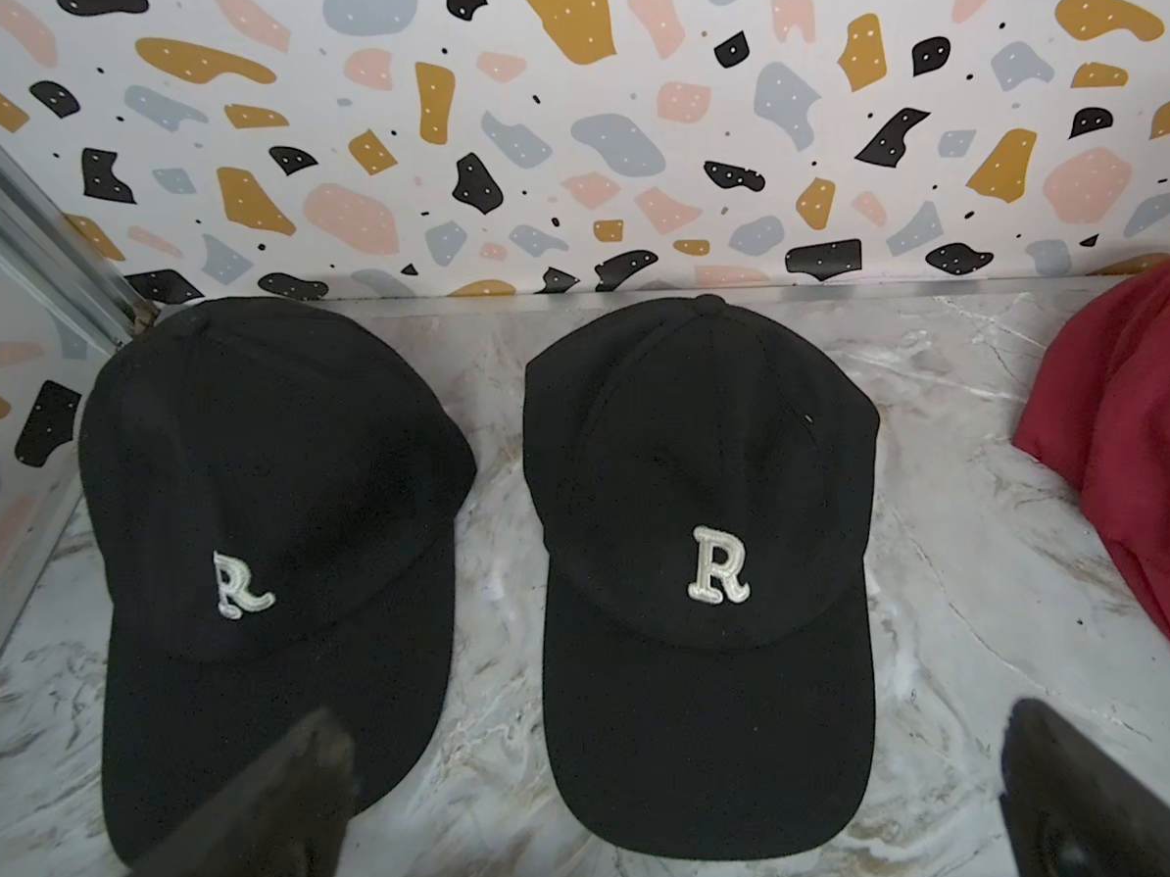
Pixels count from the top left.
Does the black cap near (698, 426) have a width larger than 4.1 in? -> Yes.
Find the distance between the black cap near (698, 426) and the camera. Give it in inches. -> It's about 11.7 in away.
